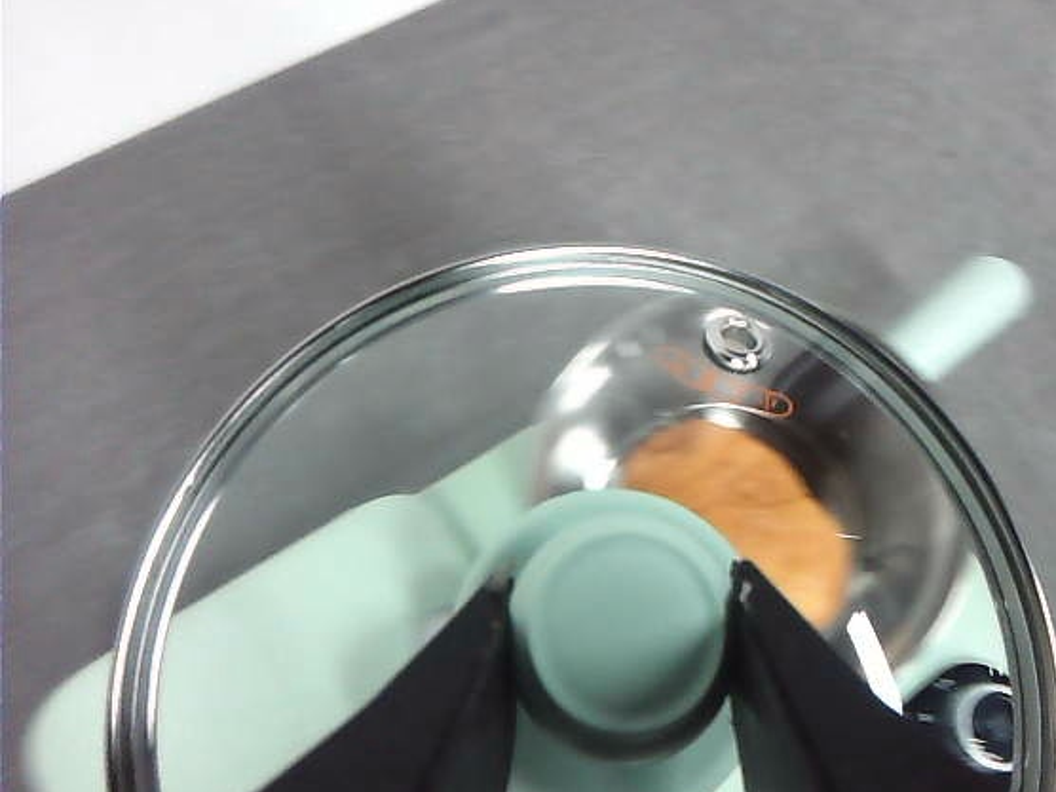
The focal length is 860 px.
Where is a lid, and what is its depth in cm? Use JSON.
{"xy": [597, 426], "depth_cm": 17.7}
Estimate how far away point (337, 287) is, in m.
0.49
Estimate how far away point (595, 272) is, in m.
0.17
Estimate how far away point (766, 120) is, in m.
0.55
